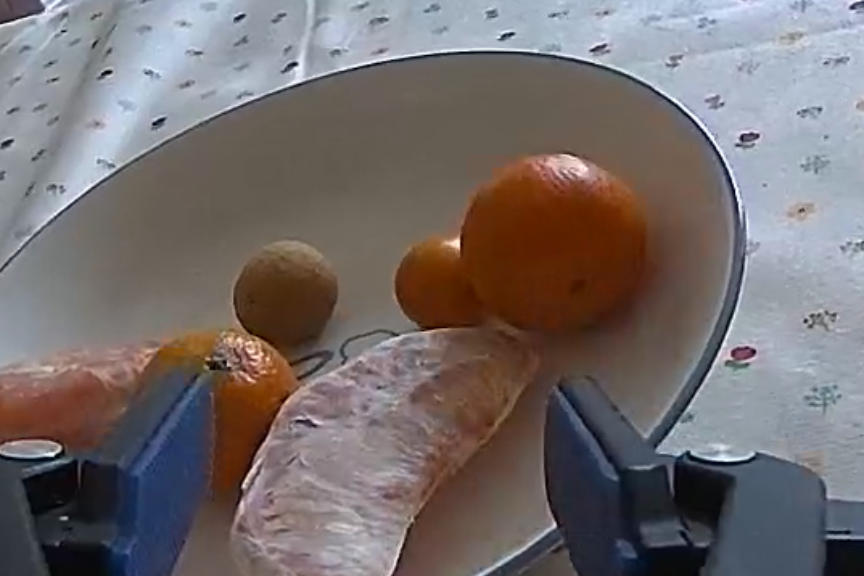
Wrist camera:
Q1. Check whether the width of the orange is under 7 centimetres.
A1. yep

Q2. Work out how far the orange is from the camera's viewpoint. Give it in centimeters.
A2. 26.0

